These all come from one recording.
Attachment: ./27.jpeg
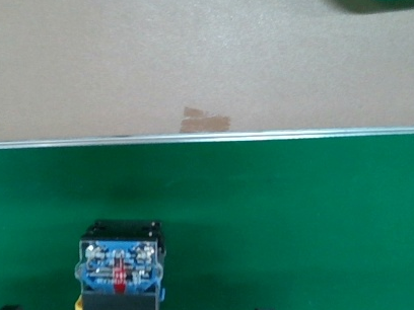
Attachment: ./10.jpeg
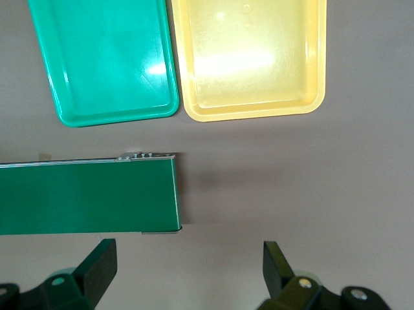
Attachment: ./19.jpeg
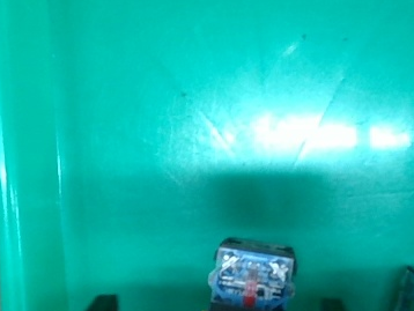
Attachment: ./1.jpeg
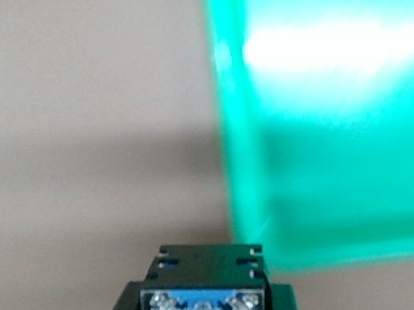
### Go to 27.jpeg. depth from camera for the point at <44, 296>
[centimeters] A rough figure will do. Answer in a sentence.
The camera is 18 cm from the point at <44, 296>.

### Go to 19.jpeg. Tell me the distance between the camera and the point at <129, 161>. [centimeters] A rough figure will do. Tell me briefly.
Around 23 cm.

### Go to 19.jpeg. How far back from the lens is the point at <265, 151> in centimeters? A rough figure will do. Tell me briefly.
Maybe 22 cm.

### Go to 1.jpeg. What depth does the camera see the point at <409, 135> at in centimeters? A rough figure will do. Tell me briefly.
About 31 cm from the camera.

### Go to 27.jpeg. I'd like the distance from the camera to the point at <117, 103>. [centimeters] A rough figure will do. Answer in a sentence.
That's 24 cm.

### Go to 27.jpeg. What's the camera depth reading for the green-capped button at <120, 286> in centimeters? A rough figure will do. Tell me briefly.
About 14 cm from the camera.

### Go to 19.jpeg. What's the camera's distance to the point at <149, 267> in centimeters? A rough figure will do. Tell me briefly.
Depth: 23 cm.

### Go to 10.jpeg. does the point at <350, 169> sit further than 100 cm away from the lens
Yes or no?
no

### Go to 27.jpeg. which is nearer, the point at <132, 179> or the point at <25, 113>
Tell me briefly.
The point at <132, 179>.

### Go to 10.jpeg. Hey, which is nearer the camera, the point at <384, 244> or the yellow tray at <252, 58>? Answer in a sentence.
The yellow tray at <252, 58> is nearer the lens.

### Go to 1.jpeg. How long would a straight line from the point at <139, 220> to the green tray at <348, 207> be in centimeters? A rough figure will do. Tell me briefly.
About 14 cm.

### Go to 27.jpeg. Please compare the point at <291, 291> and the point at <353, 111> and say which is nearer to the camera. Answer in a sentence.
The point at <291, 291> sits closer.

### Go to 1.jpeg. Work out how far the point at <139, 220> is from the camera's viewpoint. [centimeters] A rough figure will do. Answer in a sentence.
The camera is 34 cm from the point at <139, 220>.

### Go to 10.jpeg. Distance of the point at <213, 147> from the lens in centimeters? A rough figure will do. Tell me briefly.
Looks like 53 cm.

